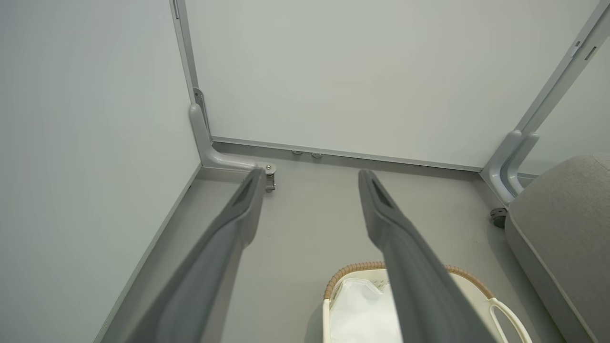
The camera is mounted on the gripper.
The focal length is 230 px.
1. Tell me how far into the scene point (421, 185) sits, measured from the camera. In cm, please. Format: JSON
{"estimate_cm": 79.5}
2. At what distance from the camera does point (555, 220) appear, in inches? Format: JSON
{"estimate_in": 18.2}
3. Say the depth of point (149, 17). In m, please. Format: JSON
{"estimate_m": 0.367}
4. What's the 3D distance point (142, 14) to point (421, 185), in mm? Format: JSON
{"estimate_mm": 848}
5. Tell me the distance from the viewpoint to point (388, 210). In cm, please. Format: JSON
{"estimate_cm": 7.9}
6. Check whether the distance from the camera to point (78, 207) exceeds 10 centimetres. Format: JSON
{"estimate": true}
